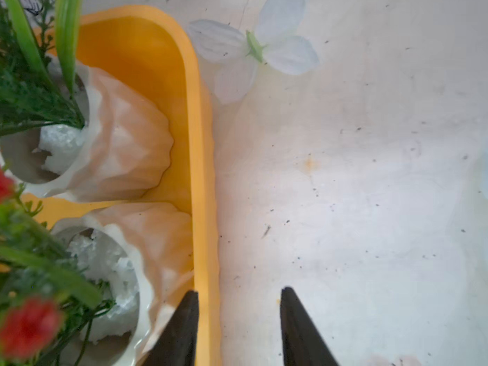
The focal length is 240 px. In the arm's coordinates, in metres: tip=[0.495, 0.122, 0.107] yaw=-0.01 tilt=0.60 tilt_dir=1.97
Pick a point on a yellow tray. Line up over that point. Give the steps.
Yellow tray: pixel (134, 41)
Where the gripper would land: (269, 243)
Offset right in the image ≈ -0.086 m
Offset up in the image ≈ 0.136 m
Image right, in the arm's axes = (cos(yaw), sin(yaw)) = (cos(-0.01), sin(-0.01)) = (1.000, -0.010)
Image up, in the arm's axes = (-sin(yaw), cos(yaw)) = (0.010, 1.000)
Move = offset right × image right + offset up × image up = -0.086 × (1.000, -0.010) + 0.136 × (0.010, 1.000) = (-0.085, 0.137) m
Target = tip + move = (0.495, 0.122) + (-0.085, 0.137) = (0.410, 0.259) m
Length of the move = √((-0.085)² + 0.137²) = 0.161 m
Lined up to begin with (within 0.02 m)? 0.161 ≥ 0.02, so no
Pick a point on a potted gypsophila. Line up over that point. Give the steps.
Potted gypsophila: pixel (50, 106)
Where the gripper would land: (269, 243)
Offset right in the image ≈ -0.101 m
Offset up in the image ≈ 0.081 m
Image right, in the arm's axes = (cos(yaw), sin(yaw)) = (cos(-0.01), sin(-0.01)) = (1.000, -0.010)
Image up, in the arm's axes = (-sin(yaw), cos(yaw)) = (0.010, 1.000)
Move = offset right × image right + offset up × image up = -0.101 × (1.000, -0.010) + 0.081 × (0.010, 1.000) = (-0.100, 0.082) m
Target = tip + move = (0.495, 0.122) + (-0.100, 0.082) = (0.395, 0.204) m
Length of the move = √((-0.100)² + 0.082²) = 0.129 m
Lined up to begin with (within 0.02 m)? 0.129 ≥ 0.02, so no
